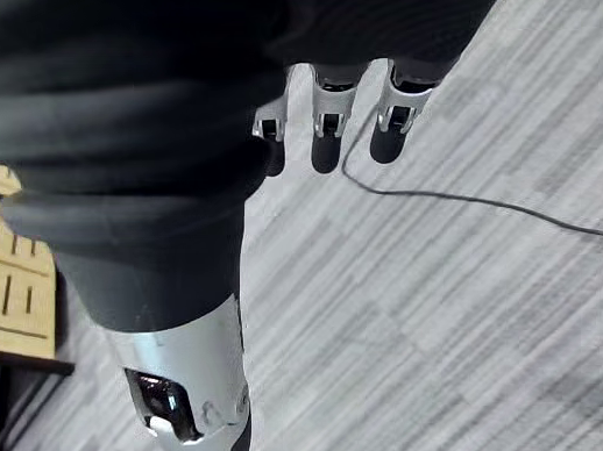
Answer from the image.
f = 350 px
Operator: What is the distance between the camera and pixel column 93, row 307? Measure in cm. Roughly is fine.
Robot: 6 centimeters
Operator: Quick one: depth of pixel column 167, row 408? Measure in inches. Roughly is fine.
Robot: 3 inches
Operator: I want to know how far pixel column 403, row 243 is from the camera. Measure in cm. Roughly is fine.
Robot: 74 centimeters
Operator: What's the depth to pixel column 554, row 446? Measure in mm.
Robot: 482 millimeters
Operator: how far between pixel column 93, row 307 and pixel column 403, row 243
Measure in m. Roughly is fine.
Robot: 0.72 meters
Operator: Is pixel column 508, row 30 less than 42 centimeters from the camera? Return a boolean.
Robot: false
